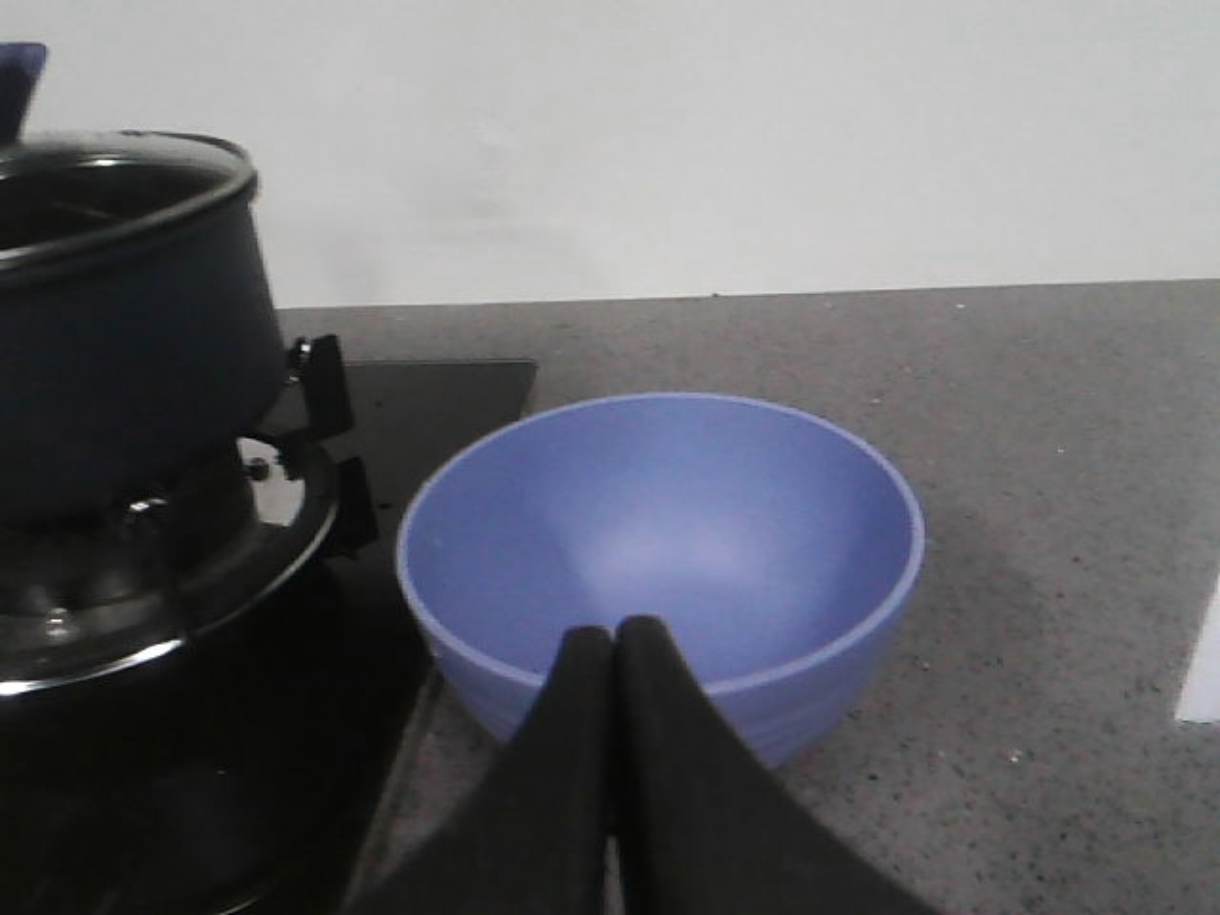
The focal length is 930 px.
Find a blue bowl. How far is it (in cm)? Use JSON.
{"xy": [738, 519], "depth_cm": 33.7}
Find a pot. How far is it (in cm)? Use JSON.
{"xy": [142, 347], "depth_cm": 29.5}
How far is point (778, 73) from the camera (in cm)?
54.5
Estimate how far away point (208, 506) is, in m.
0.356
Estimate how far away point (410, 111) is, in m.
0.561
